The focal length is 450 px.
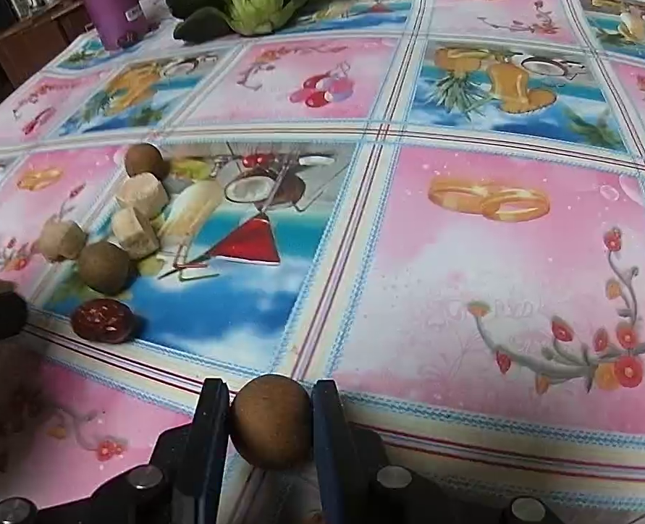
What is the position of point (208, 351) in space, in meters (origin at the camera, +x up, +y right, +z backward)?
(-0.032, -0.040, -0.154)

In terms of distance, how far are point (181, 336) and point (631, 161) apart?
22.8 cm

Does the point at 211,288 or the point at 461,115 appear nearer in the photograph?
the point at 211,288

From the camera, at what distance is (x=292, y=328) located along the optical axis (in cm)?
15.5

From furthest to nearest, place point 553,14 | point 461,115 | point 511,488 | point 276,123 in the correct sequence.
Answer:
point 553,14 > point 276,123 > point 461,115 > point 511,488

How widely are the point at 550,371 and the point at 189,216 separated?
0.168 m

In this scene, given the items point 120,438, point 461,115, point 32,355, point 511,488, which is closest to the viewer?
point 511,488

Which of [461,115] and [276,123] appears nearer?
[461,115]

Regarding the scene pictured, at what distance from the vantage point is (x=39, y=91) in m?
0.403

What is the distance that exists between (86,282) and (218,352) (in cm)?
7.3

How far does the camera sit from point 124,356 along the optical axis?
0.515 feet

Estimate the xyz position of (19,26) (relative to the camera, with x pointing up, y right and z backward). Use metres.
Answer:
(0.857, -1.036, -1.142)

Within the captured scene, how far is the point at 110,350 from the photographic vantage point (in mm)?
160

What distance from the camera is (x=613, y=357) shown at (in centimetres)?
12.6

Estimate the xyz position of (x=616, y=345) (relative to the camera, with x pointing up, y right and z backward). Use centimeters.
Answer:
(-2.7, 10.3, -12.8)

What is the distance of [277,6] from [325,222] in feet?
0.847

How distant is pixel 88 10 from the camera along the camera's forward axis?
1.362 ft

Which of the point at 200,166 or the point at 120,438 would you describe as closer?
the point at 120,438

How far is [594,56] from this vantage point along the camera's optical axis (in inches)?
10.34

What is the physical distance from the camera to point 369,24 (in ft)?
1.107

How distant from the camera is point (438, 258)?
0.165 meters

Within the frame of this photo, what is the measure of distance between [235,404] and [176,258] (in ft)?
0.312
